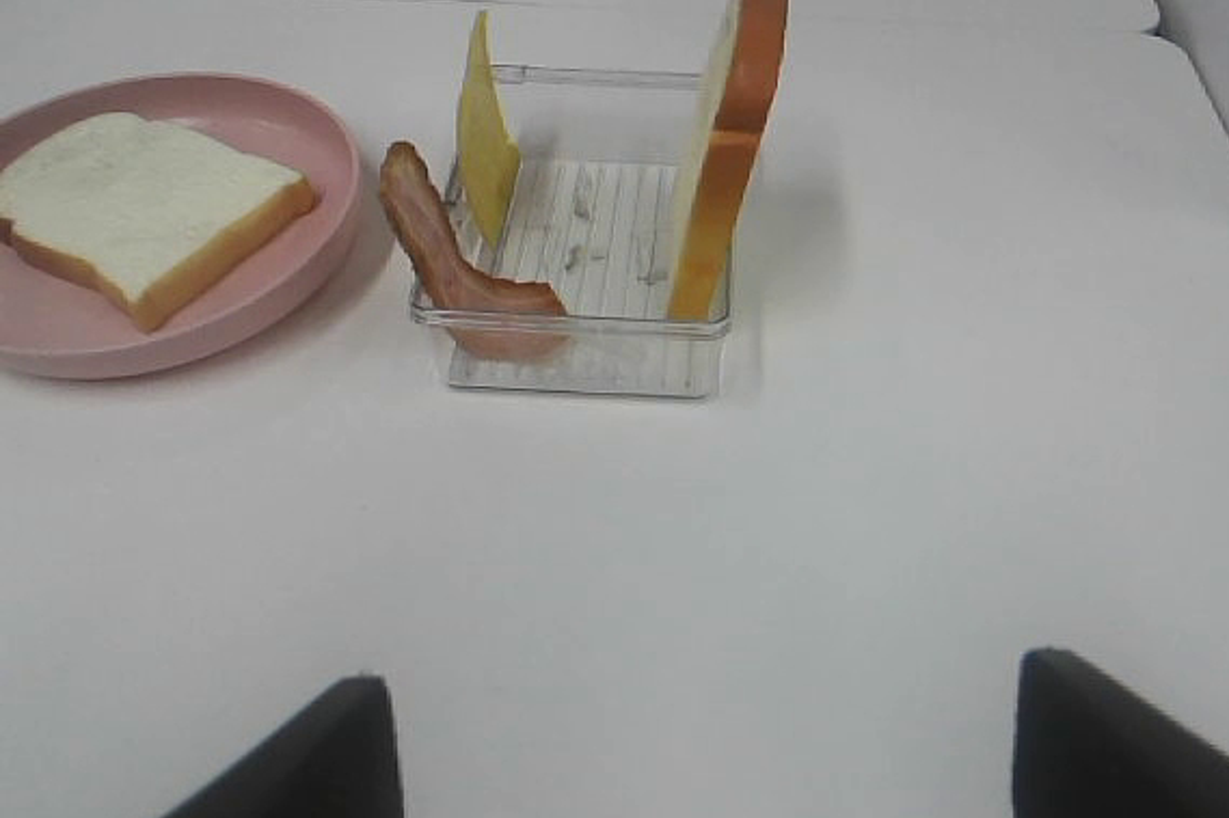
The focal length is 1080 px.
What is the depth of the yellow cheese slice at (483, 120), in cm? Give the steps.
Real size ≈ 9.6 cm
Opposite edges: (472, 30), (499, 237)
Size in the image = √((499 − 472)² + (237 − 30)²) = 209 px
Distance = focal length × real size / size in the image = 1080 × 9.6 / 209 = 49.6 cm
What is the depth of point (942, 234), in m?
0.55
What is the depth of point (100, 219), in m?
0.50
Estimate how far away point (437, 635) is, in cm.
39.8
